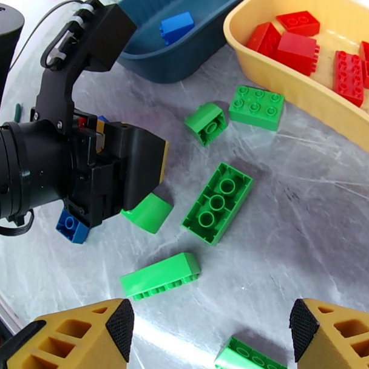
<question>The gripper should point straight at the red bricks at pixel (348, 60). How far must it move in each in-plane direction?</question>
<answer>0.149 m right; 0.105 m up.</answer>
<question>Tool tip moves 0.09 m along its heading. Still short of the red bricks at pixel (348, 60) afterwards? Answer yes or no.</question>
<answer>Yes.</answer>
